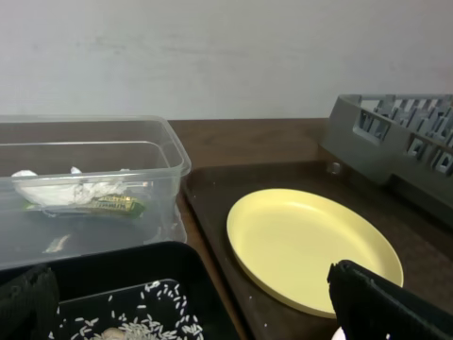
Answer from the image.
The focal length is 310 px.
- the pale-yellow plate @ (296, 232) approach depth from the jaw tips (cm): 22.8
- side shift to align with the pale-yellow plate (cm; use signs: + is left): -12.7
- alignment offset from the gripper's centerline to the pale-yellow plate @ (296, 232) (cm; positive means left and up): [-12.7, -15.7]
